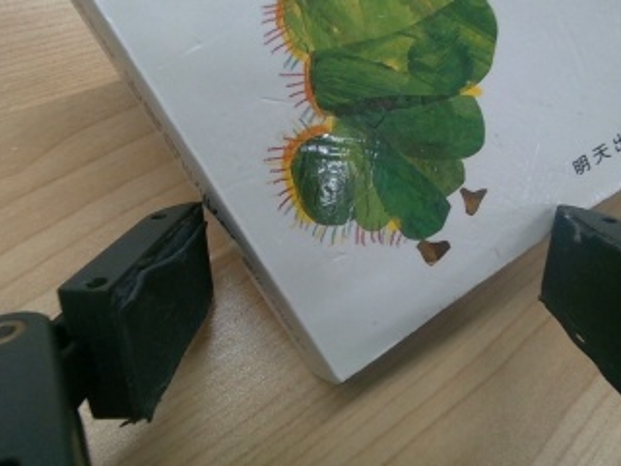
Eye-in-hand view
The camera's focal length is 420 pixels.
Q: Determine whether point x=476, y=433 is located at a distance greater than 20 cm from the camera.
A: Nope.
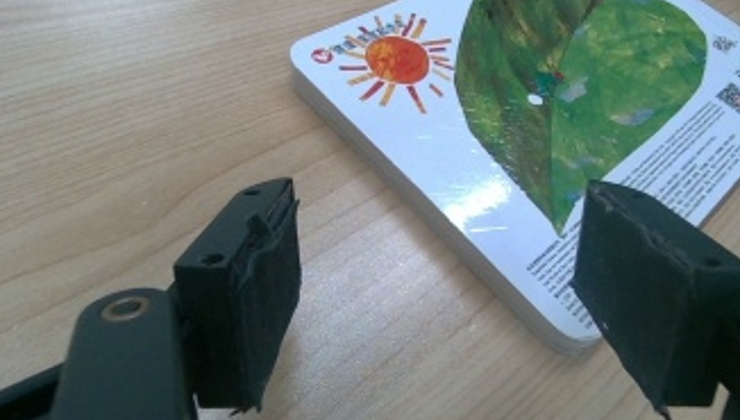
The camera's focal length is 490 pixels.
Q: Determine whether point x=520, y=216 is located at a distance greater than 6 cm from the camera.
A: Yep.
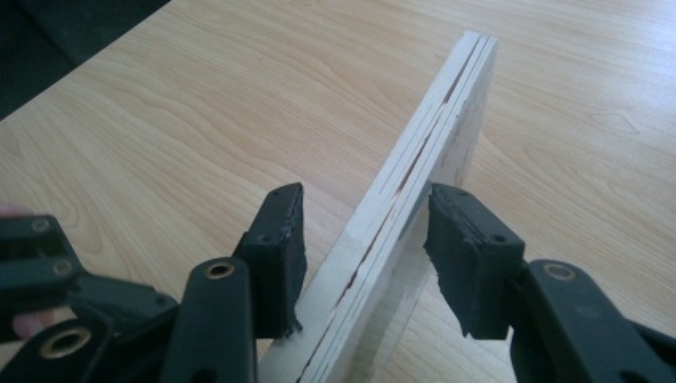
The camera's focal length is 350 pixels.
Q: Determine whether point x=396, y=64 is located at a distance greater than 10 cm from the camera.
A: Yep.
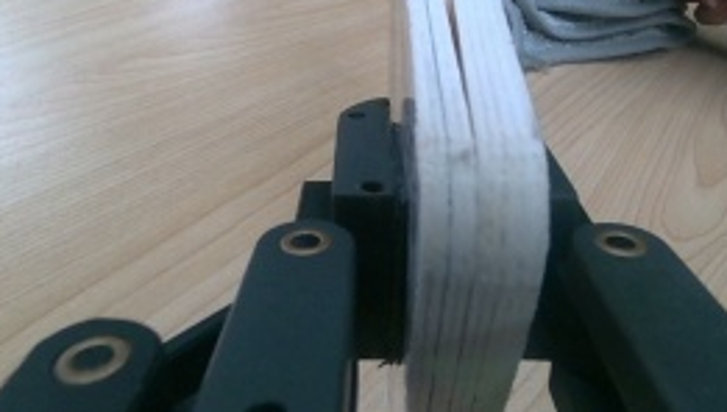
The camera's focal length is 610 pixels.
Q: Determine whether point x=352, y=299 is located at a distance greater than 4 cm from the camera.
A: Yep.
